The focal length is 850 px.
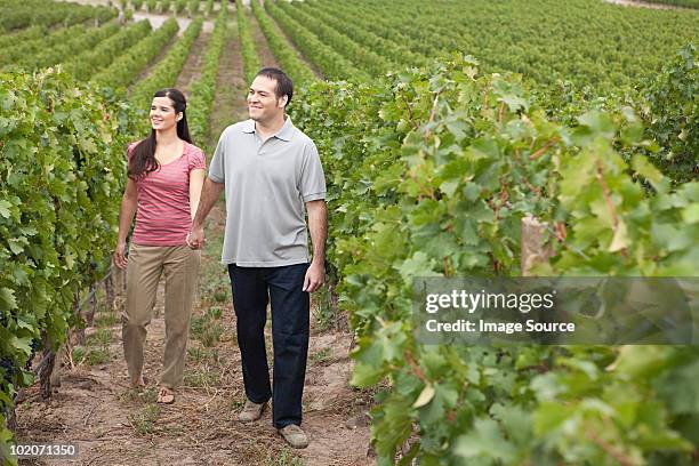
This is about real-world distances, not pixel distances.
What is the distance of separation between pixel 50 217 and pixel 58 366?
3.67 ft

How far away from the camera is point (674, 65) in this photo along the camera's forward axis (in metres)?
7.36

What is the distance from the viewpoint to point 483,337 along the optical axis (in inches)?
89.0

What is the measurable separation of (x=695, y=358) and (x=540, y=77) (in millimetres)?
25345

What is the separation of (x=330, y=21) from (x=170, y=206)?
1662 inches

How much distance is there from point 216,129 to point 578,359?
60.6 feet

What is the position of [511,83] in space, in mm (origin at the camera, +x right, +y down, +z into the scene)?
(650, -600, 3404)

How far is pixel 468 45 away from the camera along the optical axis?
113ft

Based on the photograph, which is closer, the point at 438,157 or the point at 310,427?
the point at 438,157

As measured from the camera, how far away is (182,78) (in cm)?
2931

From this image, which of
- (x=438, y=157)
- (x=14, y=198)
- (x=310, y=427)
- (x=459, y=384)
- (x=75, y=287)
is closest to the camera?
(x=459, y=384)

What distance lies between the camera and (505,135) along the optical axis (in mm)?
2465

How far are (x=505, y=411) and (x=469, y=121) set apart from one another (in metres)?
1.59

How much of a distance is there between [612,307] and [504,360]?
1.60 ft

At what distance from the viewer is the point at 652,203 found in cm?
179

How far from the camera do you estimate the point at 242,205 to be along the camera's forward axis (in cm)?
438

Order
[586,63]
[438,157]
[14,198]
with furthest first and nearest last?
[586,63] > [14,198] > [438,157]

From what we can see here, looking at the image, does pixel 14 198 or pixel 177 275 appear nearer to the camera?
pixel 14 198

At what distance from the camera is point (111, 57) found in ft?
100

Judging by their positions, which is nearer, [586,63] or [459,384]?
[459,384]

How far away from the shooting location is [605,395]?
1382 millimetres

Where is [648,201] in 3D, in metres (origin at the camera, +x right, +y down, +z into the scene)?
(0.64, -0.07, 1.81)

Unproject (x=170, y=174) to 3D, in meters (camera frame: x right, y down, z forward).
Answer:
(-1.05, -0.34, 4.96)
